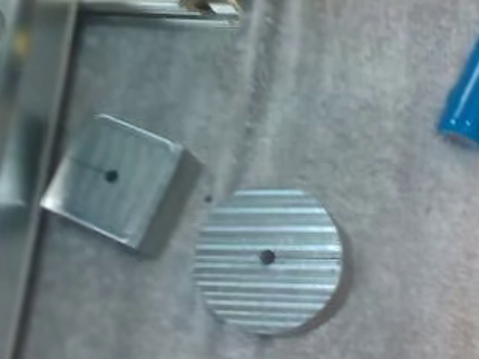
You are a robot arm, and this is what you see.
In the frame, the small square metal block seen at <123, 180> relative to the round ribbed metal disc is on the left.
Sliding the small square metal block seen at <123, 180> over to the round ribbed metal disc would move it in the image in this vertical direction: down.
